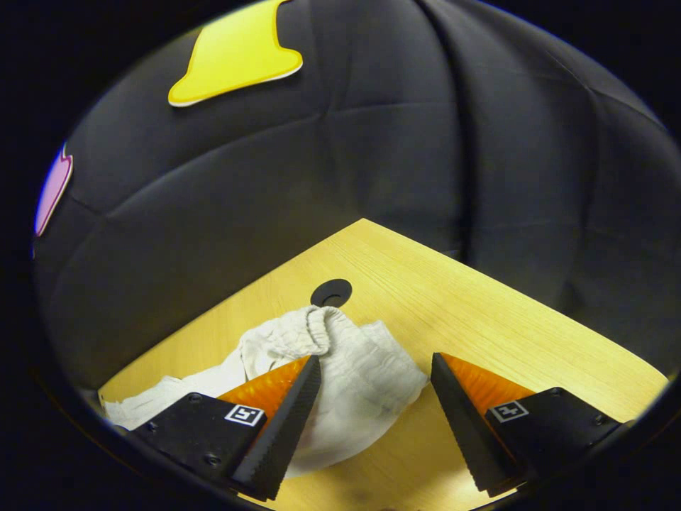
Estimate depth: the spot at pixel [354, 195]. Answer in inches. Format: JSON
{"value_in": 14.5}
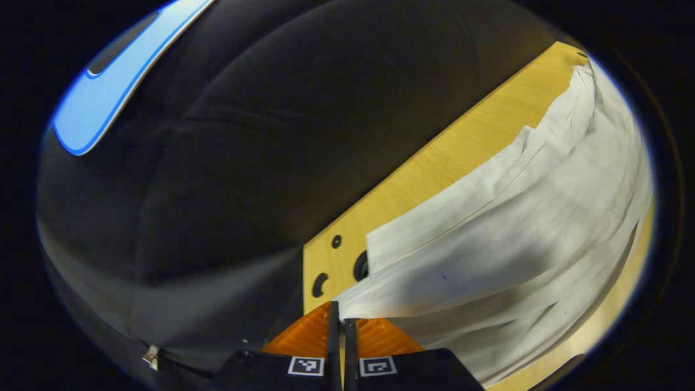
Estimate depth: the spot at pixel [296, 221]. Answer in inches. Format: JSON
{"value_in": 12.8}
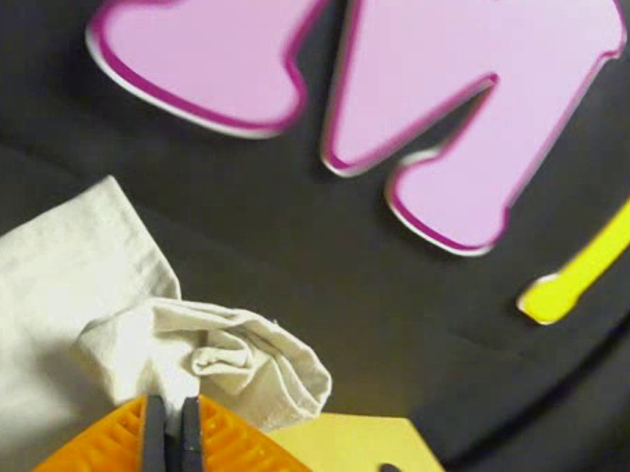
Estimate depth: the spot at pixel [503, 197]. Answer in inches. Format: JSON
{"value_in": 13.8}
